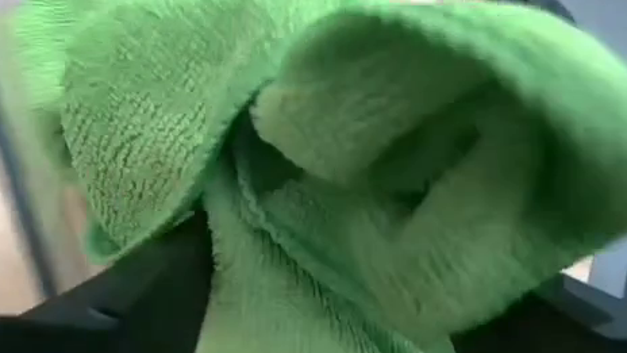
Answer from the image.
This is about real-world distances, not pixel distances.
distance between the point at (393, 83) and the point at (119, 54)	2.9 inches
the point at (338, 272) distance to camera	3.5 inches
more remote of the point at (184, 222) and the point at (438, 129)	The point at (184, 222)
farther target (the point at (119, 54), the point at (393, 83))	The point at (119, 54)
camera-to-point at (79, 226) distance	7.2 inches
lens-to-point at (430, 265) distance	2.8 inches
